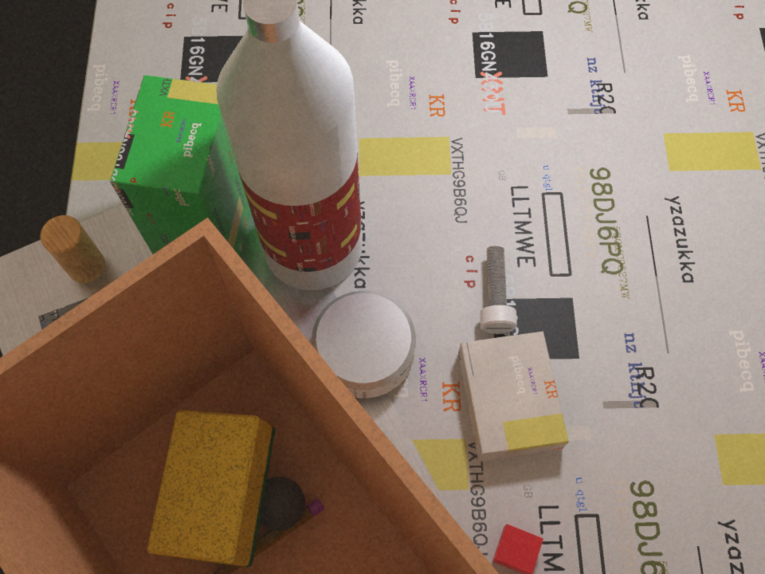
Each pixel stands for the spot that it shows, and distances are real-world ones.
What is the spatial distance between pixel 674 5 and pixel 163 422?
2.106ft

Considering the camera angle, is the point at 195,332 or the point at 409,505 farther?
the point at 195,332

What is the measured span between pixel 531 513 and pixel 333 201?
291 mm

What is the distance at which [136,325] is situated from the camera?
550 mm

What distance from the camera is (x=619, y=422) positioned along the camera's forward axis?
0.700 metres

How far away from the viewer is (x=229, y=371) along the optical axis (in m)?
0.712

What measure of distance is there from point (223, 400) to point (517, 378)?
0.241 meters

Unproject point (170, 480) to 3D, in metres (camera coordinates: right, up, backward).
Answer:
(-0.153, -0.139, -0.613)

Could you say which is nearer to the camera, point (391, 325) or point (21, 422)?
point (21, 422)

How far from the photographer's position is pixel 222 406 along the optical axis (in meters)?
0.701

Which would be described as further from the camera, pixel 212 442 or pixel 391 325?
pixel 391 325

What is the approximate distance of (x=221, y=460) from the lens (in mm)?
610

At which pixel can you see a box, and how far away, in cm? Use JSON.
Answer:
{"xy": [179, 165], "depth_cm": 61.3}

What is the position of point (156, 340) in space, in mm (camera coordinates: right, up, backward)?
(-155, -36, -584)

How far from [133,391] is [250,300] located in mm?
157

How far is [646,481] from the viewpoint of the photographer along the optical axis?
26.82 inches

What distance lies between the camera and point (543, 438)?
2.184ft

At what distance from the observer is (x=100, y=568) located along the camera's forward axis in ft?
1.956

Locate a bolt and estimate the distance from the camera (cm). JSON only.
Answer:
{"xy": [497, 307], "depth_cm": 70.7}
